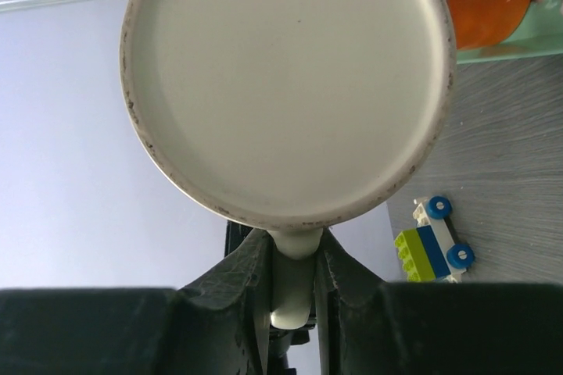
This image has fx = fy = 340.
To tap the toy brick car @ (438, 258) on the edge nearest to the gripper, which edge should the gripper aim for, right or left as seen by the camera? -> Left.
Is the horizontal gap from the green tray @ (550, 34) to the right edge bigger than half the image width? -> No.
